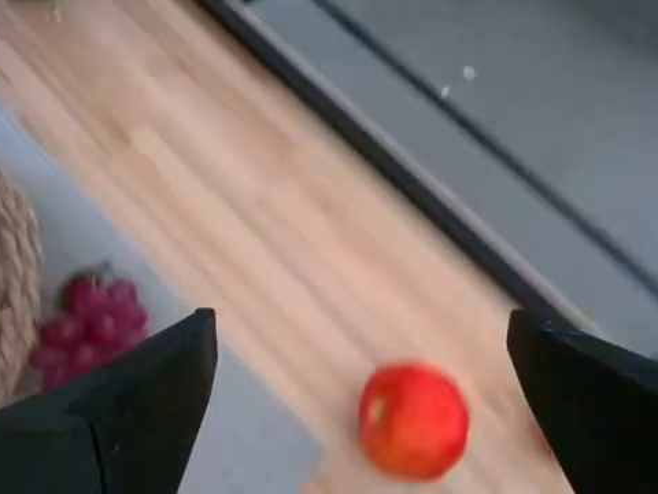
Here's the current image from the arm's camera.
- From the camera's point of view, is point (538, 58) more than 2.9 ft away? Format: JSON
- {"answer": true}
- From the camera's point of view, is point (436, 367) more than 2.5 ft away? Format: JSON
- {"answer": false}
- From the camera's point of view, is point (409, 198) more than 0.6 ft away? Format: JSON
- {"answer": true}
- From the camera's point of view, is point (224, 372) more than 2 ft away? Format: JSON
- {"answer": false}
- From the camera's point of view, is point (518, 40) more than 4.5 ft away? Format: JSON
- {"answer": true}
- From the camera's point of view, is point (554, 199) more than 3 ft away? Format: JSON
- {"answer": true}
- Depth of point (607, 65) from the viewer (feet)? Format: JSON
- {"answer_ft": 6.6}
